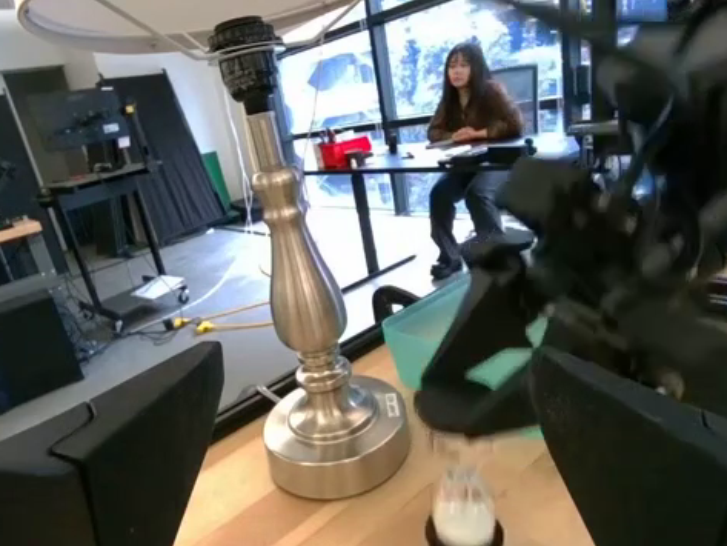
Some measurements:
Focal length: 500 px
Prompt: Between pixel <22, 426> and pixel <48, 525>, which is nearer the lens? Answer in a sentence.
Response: The nearer one is pixel <48, 525>.

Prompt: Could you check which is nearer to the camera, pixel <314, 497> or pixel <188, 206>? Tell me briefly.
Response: pixel <314, 497>

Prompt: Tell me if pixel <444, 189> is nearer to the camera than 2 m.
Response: No

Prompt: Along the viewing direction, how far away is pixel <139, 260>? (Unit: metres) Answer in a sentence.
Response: It's about 4.03 m away.

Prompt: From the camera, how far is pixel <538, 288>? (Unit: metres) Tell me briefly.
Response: Roughly 0.29 m from the viewpoint.

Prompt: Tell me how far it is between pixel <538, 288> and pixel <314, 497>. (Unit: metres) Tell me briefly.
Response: About 0.24 m.

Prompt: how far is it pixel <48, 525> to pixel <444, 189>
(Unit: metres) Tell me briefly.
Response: Just about 2.62 m.

